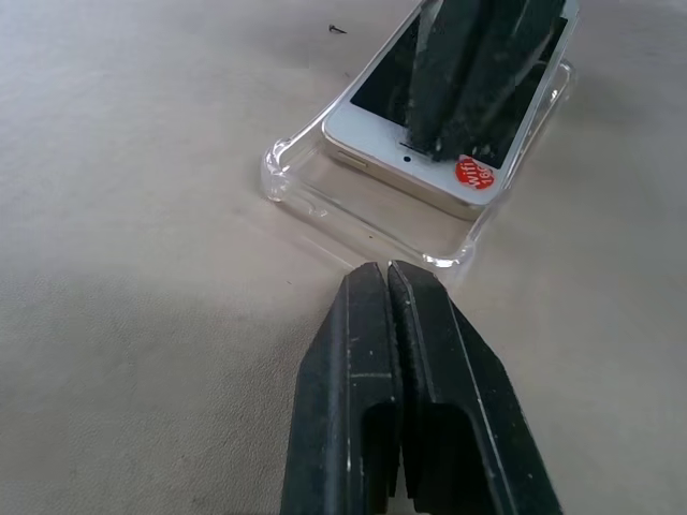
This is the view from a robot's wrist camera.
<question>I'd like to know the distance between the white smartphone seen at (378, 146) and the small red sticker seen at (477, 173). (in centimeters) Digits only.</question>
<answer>2.8</answer>
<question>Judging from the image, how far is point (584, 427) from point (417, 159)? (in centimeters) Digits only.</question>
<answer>7.6</answer>
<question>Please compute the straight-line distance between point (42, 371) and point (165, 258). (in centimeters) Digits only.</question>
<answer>3.6</answer>
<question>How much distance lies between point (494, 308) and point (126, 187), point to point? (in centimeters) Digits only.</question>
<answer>10.4</answer>
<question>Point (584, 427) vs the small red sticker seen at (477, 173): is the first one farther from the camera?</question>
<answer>no</answer>
